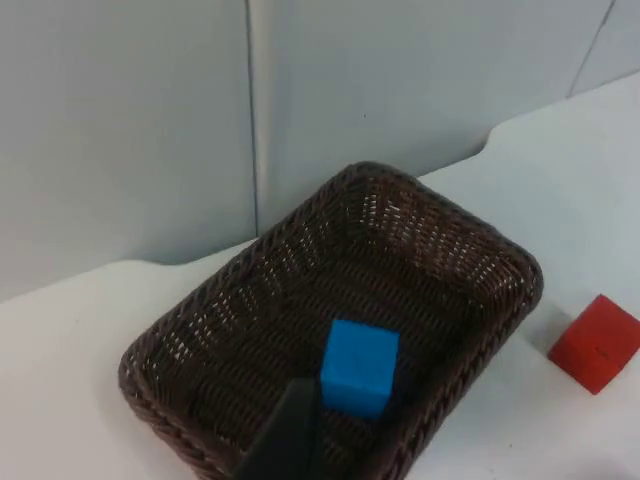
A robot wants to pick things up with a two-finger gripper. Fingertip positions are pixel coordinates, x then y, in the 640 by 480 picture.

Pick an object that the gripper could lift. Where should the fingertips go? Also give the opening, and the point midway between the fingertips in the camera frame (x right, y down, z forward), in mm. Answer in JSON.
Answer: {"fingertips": [[308, 363], [404, 385]], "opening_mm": 71, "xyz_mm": [23, 89, 447]}

